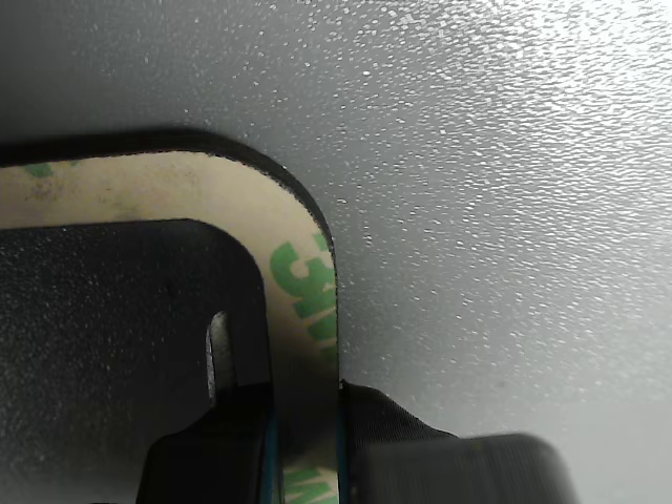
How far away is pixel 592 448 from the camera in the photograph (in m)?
0.15

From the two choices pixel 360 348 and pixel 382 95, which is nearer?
pixel 382 95

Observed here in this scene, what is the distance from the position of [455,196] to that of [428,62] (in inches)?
0.89

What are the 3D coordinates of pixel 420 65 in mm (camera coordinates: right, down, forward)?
(10, -28, 96)

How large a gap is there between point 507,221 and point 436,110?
2.3 centimetres

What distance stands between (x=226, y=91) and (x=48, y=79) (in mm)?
26

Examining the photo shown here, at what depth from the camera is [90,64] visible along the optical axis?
0.295 feet

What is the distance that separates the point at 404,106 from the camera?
0.326 ft

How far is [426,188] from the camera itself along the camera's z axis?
0.11 metres

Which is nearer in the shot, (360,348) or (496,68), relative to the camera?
(496,68)

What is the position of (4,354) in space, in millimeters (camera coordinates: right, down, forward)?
(-64, 16, 119)

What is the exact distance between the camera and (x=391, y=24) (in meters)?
0.09

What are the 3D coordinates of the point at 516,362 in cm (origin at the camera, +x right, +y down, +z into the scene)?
(3.1, 1.8, 13.1)

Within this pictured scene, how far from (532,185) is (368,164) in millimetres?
26

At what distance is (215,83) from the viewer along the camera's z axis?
0.09 metres

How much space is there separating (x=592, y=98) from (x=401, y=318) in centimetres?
4.9

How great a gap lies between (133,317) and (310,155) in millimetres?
41

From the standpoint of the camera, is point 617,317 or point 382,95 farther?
point 617,317

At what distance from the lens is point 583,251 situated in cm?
11.8

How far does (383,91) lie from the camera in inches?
3.85

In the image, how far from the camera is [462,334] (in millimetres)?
126
